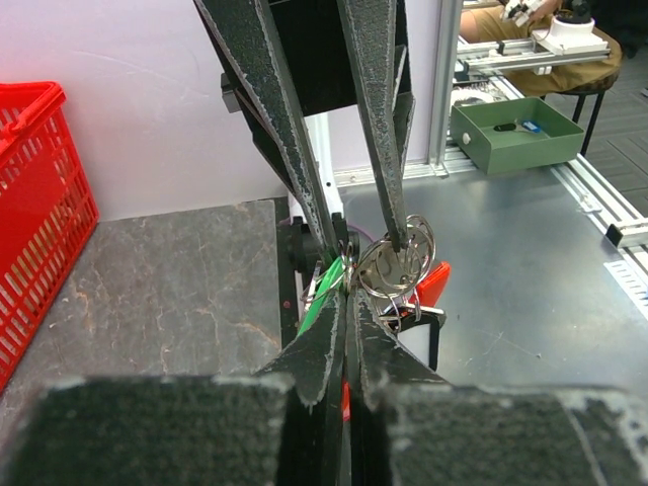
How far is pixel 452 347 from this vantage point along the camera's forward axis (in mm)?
556

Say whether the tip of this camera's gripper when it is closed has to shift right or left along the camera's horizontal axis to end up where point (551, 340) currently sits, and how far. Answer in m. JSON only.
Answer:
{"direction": "right", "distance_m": 0.289}

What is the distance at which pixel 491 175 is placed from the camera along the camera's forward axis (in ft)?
2.694

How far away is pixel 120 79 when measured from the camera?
0.709 m

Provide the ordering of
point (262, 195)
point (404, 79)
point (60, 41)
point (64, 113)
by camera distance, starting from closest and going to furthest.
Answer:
1. point (404, 79)
2. point (60, 41)
3. point (64, 113)
4. point (262, 195)

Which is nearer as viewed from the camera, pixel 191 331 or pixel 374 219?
pixel 191 331

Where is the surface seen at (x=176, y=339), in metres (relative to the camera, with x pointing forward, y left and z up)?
(0.609, 0.200, -0.132)

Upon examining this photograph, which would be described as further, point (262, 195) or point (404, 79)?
point (262, 195)

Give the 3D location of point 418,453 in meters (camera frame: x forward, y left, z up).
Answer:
(0.031, -0.007, -0.015)

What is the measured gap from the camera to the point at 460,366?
537 mm

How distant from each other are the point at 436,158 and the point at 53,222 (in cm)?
66.6

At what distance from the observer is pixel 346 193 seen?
2.690 ft

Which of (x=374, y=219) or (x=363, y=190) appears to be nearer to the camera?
(x=374, y=219)

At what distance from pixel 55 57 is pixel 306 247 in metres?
0.502

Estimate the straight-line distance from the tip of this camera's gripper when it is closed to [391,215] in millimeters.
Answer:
34

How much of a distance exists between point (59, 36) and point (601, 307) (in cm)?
87.1

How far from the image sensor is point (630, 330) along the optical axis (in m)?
0.549

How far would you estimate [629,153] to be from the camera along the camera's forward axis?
2206mm

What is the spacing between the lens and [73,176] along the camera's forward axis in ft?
2.382

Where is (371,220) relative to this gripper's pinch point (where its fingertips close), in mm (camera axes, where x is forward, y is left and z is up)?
(613, -75, 59)

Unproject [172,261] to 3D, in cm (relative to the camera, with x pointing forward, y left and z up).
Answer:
(72.4, 24.3, -3.0)

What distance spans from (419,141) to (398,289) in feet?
2.420

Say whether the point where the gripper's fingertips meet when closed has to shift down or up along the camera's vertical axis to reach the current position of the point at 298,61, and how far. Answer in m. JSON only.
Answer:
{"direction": "up", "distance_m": 0.089}

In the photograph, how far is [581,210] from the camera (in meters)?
0.729

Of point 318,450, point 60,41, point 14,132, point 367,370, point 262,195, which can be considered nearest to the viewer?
point 318,450

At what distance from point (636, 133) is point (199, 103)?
2.577 metres

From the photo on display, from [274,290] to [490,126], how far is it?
0.606 m
